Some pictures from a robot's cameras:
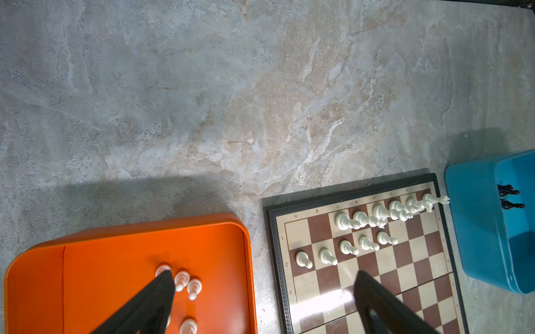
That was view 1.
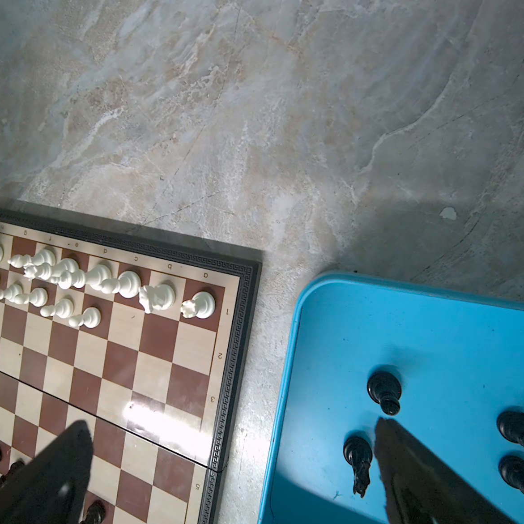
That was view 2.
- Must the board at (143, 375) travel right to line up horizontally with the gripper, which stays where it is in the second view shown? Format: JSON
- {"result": true}
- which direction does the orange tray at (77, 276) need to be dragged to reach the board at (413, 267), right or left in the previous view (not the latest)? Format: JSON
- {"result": "right"}
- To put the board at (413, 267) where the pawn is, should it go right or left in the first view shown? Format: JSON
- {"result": "left"}
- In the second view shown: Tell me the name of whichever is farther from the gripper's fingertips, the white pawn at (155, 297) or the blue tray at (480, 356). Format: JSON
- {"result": "blue tray"}
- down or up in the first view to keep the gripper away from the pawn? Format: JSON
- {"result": "up"}
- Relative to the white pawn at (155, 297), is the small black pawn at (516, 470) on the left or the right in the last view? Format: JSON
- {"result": "right"}
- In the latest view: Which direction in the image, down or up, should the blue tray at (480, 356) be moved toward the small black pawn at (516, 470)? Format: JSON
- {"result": "down"}
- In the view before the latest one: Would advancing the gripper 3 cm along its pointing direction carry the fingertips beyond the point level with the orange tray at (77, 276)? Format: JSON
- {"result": false}
